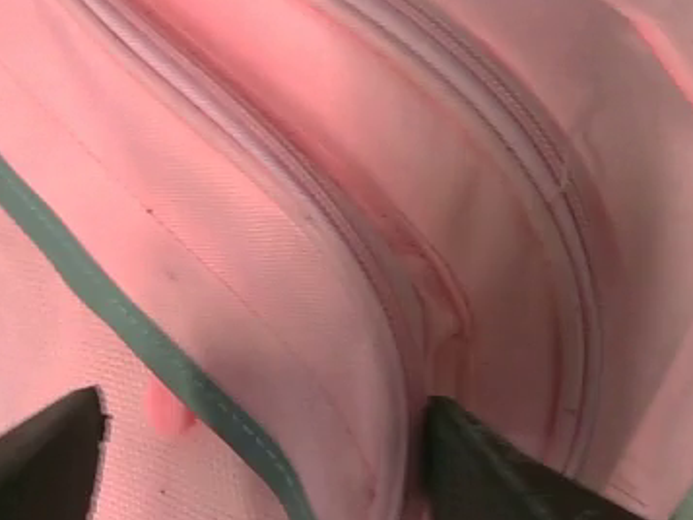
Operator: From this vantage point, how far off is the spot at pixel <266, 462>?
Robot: 15.4 centimeters
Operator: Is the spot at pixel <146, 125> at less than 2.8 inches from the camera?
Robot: Nope
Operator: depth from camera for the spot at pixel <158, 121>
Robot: 17.2 centimeters
